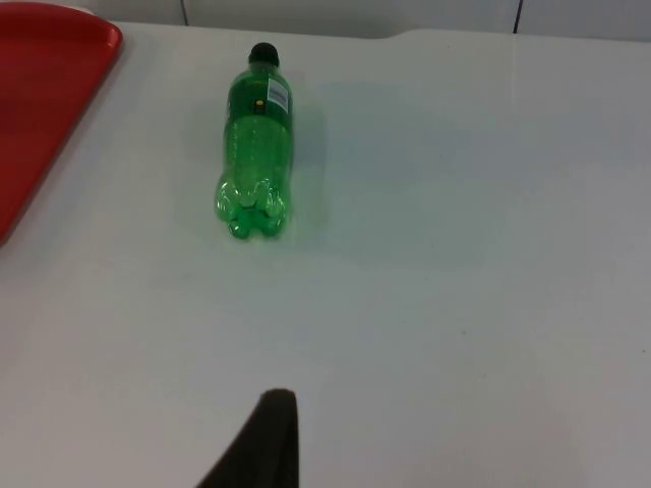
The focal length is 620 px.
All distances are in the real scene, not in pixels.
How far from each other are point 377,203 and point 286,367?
18.0 centimetres

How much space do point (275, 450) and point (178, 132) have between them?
0.567 meters

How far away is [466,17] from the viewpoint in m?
0.717

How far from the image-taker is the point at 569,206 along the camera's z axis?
0.535m

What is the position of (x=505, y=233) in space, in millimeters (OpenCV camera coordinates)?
(150, -24, 517)

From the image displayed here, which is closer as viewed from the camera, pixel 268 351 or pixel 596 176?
pixel 268 351

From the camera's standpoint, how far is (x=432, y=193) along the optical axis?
551 mm

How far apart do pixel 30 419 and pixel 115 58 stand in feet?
1.424

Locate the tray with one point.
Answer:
[41, 92]

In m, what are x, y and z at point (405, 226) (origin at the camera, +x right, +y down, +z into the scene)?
(0.069, -0.030, 0.526)

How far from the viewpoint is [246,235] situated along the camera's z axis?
1.698 ft

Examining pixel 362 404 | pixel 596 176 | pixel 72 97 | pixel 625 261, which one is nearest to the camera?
pixel 362 404

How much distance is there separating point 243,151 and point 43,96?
11.02 inches

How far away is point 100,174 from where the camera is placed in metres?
0.581

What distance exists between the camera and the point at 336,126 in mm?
617

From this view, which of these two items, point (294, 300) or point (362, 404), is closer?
point (362, 404)

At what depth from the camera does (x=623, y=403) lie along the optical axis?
41.5 cm

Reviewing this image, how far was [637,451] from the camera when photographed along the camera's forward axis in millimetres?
393
